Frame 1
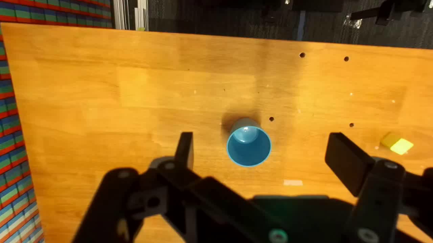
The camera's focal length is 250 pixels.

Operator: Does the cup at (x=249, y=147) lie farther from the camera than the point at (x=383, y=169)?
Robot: Yep
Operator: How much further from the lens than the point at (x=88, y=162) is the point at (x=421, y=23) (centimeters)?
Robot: 58.9
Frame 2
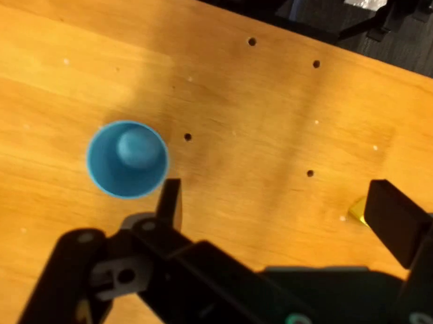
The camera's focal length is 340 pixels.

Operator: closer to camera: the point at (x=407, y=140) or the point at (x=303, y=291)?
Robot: point at (x=303, y=291)
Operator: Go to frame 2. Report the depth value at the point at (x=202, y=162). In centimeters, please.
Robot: 42.7
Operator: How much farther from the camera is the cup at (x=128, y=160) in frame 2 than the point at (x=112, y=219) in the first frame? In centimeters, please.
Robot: 34.2
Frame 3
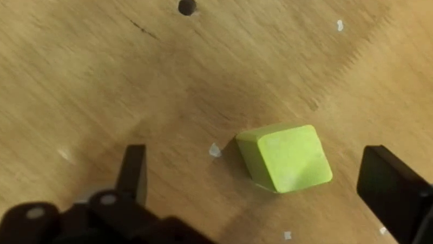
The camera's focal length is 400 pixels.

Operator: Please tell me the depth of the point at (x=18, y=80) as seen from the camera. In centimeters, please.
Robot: 19.6
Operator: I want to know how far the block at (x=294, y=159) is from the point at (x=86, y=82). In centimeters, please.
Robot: 11.3
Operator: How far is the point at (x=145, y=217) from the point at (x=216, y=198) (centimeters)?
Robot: 11.8
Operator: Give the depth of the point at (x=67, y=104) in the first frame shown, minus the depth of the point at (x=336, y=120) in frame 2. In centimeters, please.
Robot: 9.0
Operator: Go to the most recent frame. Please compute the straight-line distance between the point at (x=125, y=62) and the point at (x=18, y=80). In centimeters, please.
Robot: 5.5
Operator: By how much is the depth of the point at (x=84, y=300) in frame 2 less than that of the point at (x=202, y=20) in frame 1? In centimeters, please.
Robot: 111.3
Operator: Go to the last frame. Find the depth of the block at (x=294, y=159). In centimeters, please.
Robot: 18.7
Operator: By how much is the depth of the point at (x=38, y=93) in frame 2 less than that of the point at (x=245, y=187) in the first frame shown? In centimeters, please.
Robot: 14.5
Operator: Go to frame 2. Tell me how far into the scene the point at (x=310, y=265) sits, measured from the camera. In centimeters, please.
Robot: 45.5
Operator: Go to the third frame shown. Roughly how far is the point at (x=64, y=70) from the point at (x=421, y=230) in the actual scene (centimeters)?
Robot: 17.2
